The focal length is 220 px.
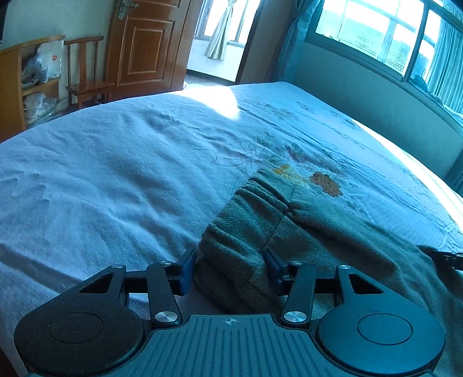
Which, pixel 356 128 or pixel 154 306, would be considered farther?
pixel 356 128

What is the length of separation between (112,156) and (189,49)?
2272 mm

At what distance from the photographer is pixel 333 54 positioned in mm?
1267

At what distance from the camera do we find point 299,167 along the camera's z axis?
35.6 centimetres

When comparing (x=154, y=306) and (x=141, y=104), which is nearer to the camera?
(x=154, y=306)

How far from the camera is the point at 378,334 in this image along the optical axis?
4.3 cm

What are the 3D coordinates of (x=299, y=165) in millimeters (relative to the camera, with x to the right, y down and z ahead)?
(115, -41, 363)

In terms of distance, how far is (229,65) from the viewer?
3.05 metres

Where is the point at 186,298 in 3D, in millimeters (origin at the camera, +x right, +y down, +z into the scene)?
(-31, 75, 135)

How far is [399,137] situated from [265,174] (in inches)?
64.08

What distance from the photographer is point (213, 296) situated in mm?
135

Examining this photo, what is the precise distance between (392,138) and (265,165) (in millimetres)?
1526

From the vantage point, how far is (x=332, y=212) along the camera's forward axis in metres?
0.19

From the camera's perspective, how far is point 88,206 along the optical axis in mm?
168

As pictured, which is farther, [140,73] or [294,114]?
[140,73]

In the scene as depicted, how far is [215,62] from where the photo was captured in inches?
122.28

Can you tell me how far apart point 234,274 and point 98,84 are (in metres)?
1.85

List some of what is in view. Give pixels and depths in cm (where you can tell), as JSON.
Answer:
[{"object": "window", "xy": [377, 31]}, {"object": "wooden chair", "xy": [87, 71], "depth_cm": 124.5}, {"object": "pale blue flowered bed sheet", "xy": [114, 173], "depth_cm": 21.3}, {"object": "wall", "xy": [377, 94], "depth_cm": 122.4}, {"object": "brown door", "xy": [146, 41], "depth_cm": 149.6}]
